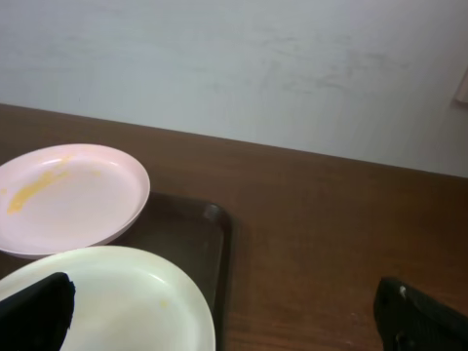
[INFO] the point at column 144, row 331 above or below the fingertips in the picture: below
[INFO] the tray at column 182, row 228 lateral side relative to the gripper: left
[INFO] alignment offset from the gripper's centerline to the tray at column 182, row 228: 4.8 cm left, 14.2 cm down
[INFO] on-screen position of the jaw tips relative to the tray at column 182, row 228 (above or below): below
